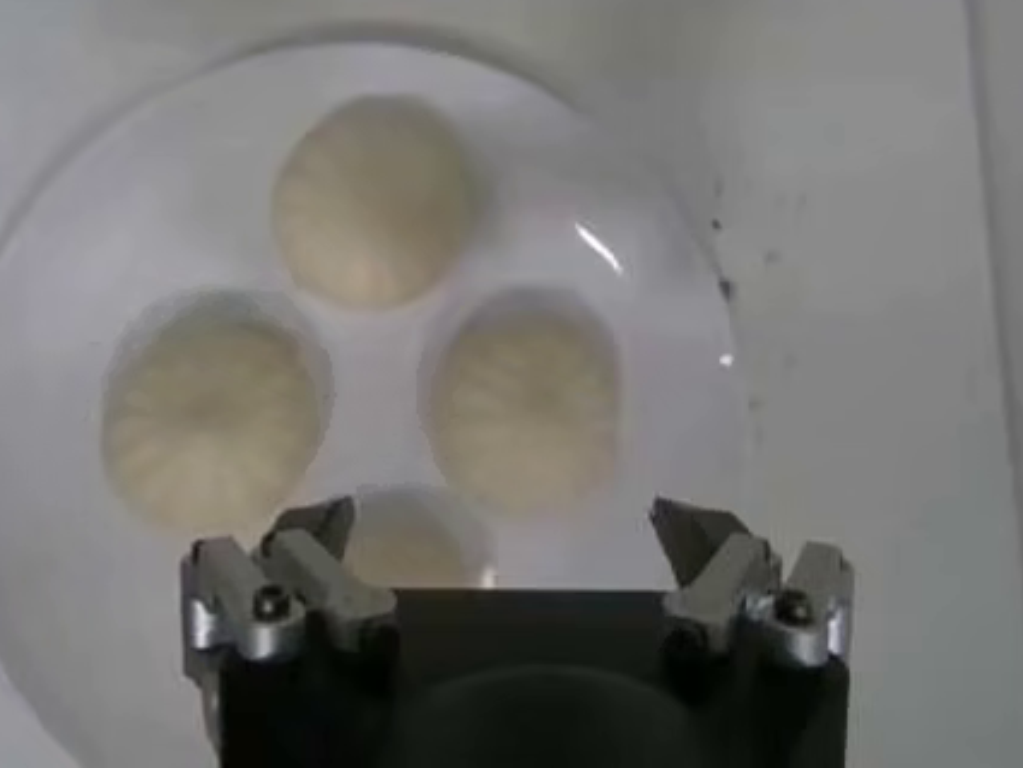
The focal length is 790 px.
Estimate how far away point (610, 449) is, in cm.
33.2
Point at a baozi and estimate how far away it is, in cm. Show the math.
Position in the image: (379, 201)
Endpoints: (280, 251), (467, 157)
Apparent span = sqrt((467 - 280)^2 + (251 - 157)^2) = 209 px
True span: about 8.5 cm
Depth = focal length * true span / apparent span = 790 * 8.5 / 209 = 32.1 cm
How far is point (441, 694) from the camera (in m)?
0.130
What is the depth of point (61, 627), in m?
0.295
